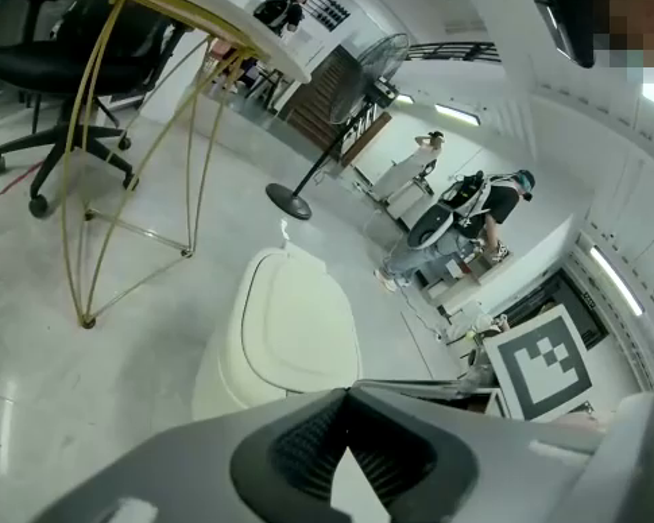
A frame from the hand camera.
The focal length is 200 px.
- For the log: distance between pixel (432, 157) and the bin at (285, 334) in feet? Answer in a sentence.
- The distance is about 11.9 feet.
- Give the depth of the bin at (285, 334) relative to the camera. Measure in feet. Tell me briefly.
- Maybe 0.8 feet.
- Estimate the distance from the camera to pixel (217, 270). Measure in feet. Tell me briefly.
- Estimated at 2.4 feet.
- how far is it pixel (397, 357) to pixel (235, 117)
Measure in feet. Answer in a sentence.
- That's roughly 6.9 feet.
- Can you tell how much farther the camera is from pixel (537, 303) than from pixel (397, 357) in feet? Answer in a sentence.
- It's 6.9 feet farther away.
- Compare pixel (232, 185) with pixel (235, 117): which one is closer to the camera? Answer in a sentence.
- Pixel (232, 185) is closer to the camera.
